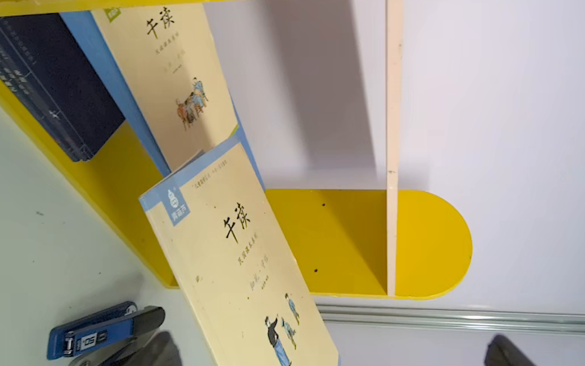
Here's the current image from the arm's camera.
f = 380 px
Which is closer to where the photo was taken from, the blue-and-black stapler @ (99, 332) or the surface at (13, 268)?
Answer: the surface at (13, 268)
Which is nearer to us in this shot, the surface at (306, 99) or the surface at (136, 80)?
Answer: the surface at (136, 80)
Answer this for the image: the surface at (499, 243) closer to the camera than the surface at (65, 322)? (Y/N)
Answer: N
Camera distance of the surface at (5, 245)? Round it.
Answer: 45cm
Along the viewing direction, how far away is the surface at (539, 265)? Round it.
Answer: 84cm
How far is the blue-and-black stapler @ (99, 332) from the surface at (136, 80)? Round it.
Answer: 32cm
